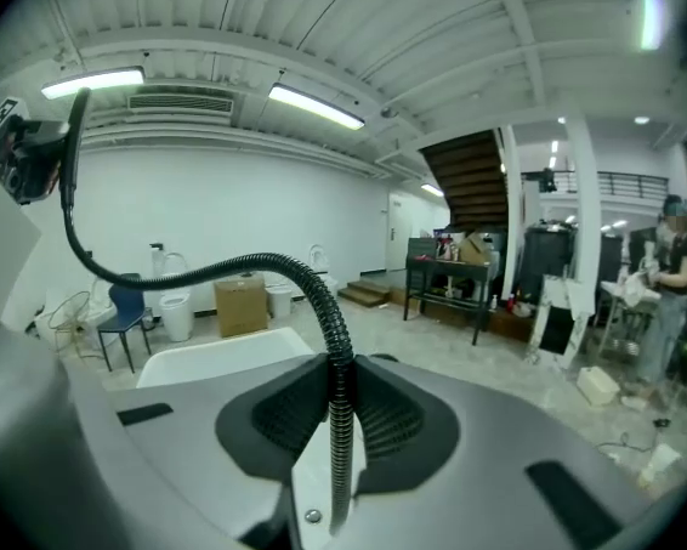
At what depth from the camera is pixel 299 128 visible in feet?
7.571

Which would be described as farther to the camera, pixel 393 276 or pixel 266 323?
pixel 393 276

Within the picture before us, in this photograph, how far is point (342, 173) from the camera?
10.939ft

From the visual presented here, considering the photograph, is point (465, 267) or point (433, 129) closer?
point (465, 267)

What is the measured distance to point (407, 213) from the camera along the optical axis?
186.12 inches

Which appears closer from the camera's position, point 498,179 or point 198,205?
point 198,205

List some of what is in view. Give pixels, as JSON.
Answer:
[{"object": "bendy hose", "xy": [335, 362]}]

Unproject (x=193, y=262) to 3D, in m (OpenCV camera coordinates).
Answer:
(-2.039, -0.150, 2.071)

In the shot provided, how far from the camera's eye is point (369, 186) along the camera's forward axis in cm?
380.0

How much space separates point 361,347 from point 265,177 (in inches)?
107.78

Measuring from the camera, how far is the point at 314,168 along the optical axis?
9.725 ft

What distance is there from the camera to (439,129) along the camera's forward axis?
1.961 metres

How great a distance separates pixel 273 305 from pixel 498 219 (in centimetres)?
438.1

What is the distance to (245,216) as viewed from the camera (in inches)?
95.24

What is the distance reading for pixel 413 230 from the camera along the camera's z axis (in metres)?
5.004

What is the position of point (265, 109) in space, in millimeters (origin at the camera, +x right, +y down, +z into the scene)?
(-1039, -2179, 1785)

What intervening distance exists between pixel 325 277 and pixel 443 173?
2893 millimetres

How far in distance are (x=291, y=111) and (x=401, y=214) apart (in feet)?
11.668
